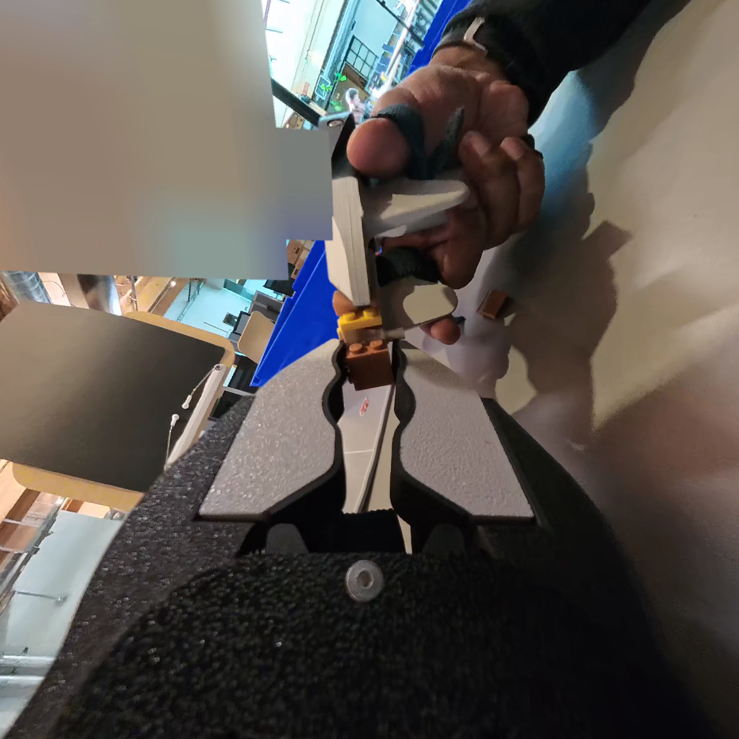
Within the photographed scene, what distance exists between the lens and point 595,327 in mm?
137

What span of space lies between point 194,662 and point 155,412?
0.63 m

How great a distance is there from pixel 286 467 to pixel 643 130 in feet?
0.76

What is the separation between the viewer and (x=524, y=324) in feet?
0.57

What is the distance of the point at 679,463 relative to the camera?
0.10 metres

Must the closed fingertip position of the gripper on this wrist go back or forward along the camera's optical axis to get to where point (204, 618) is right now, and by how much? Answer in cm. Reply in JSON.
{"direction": "back", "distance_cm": 9.8}

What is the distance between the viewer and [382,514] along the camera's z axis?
13.2 cm

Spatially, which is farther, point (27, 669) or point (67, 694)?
point (27, 669)

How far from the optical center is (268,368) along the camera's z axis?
0.43 meters

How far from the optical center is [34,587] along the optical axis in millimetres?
4822

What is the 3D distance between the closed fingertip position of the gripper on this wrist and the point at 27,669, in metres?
8.14

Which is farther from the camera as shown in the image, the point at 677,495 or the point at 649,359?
the point at 649,359

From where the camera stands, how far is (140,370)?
577 mm

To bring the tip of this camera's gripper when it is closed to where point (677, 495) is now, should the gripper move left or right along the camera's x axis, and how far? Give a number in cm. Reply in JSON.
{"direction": "right", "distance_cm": 9.3}

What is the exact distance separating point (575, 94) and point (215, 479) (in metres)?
0.32

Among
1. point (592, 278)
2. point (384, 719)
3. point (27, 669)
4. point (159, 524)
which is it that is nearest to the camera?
point (384, 719)

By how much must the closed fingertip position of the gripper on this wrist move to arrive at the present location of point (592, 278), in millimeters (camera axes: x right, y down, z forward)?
(108, -33, 6)

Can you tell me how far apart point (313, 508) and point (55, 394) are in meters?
0.71

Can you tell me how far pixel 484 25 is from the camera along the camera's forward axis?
16.8 cm

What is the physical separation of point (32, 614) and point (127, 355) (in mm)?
7352

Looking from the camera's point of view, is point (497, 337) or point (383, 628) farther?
point (497, 337)

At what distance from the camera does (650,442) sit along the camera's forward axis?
104mm

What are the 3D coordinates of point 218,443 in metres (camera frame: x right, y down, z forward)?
(-0.038, 0.019, 0.078)

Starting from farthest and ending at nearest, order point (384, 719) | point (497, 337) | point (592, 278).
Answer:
point (497, 337) → point (592, 278) → point (384, 719)

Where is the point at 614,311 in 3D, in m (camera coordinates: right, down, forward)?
(0.105, -0.025, 0.133)

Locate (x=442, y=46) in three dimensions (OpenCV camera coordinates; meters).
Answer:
(0.040, -0.180, 0.172)

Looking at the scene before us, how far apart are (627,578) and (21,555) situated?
7.69m
